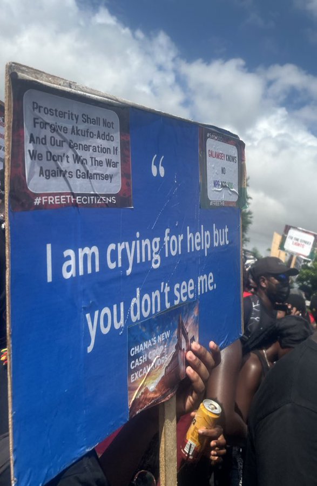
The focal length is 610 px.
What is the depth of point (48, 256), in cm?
127.2
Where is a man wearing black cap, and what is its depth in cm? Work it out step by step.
Location: (265, 301)
Edges: (249, 351), (277, 258)
Apparent size = sqrt((277 - 249)^2 + (351 - 258)^2) = 97 px
True size ≈ 55.2 cm
Distance = focal length * true size / apparent size = 610 * 55.2 / 97 = 347.1 cm
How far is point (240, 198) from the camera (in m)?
1.938
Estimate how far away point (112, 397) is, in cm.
141.6
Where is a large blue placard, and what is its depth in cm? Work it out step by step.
Location: (108, 260)
Edges: (46, 480), (143, 111)
Apparent size = sqrt((143 - 46)^2 + (480 - 111)^2) = 382 px
True size ≈ 85.3 cm
Distance = focal length * true size / apparent size = 610 * 85.3 / 382 = 136.2 cm
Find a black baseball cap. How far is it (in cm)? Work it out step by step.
Location: (271, 268)
Edges: (251, 268), (296, 268)
Apparent size = 296 - 251 = 45 px
True size ≈ 26.2 cm
Distance = focal length * true size / apparent size = 610 * 26.2 / 45 = 355.2 cm
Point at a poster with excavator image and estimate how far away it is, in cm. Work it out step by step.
Location: (159, 355)
Edges: (130, 417), (186, 303)
Apparent size = sqrt((186 - 130)^2 + (417 - 303)^2) = 127 px
True size ≈ 32.4 cm
Distance = focal length * true size / apparent size = 610 * 32.4 / 127 = 155.6 cm
